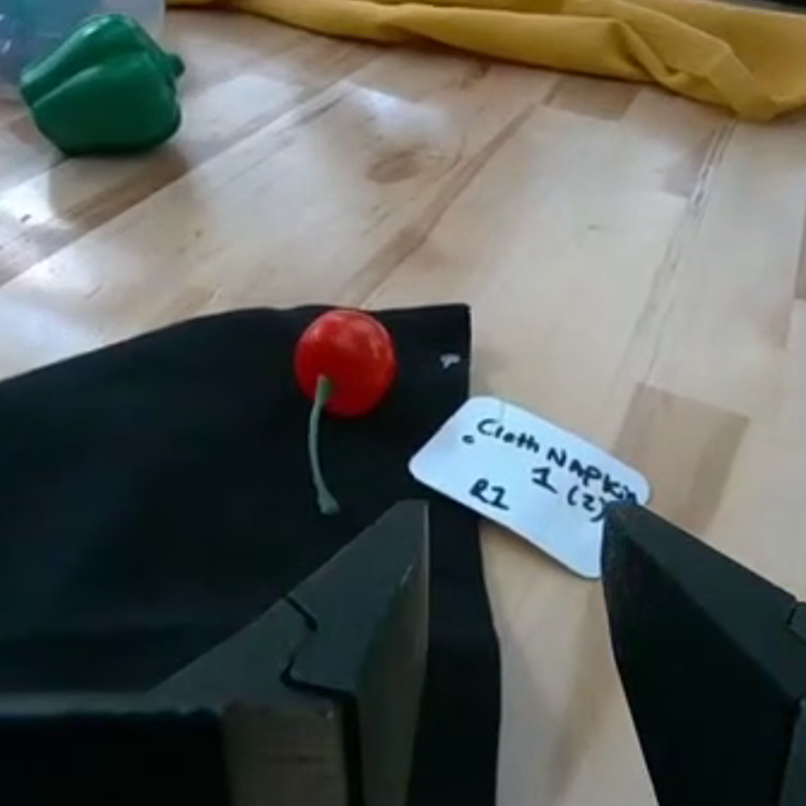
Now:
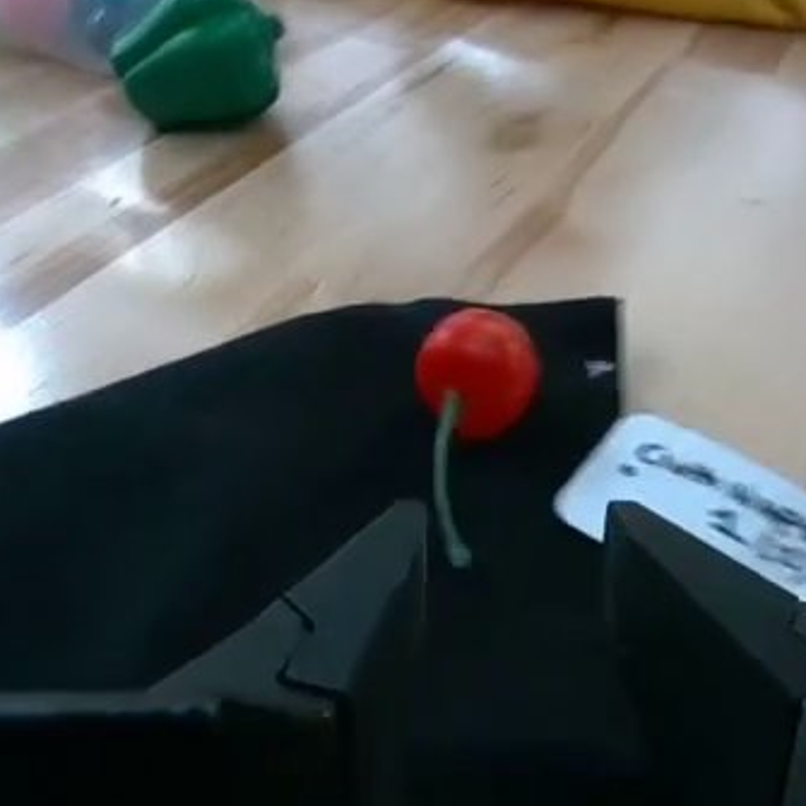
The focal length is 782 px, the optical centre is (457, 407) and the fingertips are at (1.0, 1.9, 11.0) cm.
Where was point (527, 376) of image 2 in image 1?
[387, 366]
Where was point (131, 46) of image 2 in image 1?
[39, 79]
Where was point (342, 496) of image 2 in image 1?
[231, 461]
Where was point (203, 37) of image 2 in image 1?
[108, 73]
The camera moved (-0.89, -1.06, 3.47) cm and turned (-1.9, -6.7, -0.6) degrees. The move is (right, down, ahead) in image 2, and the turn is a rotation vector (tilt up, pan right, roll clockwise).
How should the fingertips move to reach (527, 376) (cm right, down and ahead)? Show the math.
Match in image 1: (387, 366)
Lens distortion: small
With the camera's turn undone = (387, 366) rotated by (1.9, 6.7, 0.6) degrees = (479, 340)
Shift in x = 479 − 527 = -48 px
Pixels from centre = 479 − 457 = 22 px
Depth = (focal length × move right − pixels from centre × move ahead) ÷ shift = (782 × (-0.89) − 22 × 3.47) ÷ (-48) = (-695.98 − 76.34) ÷ (-48) = -772.32 ÷ (-48) = 16.1 cm
Right of the camera = (x − centre x) × depth ÷ focal length = (527 − 457) × 16.1 ÷ 782 = 1.4 cm
Down from the camera = (y − centre y) × depth ÷ focal length = (376 − 407) × 16.1 ÷ 782 = -0.6 cm
Offset = (right, down, depth) − fingertips = (1.4, -0.6, 16.1) − (1.0, 1.9, 11.0) = (0.4, -2.5, 5.1) cm
Between the fingers? no
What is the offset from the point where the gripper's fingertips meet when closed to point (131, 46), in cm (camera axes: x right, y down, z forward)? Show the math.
Match in image 1: (39, 79)
Lens distortion: small, but the shift is too small to rely on once the turn is undone
Estimated depth ≈ 25.1 cm
Right of the camera ≈ -10.6 cm
Down from the camera ≈ -11.7 cm
Offset = (right, down, depth) − fingertips = (-10.6, -11.7, 25.1) − (1.0, 1.9, 11.0) = (-11.6, -13.6, 14.1) cm
Between the fingers? no
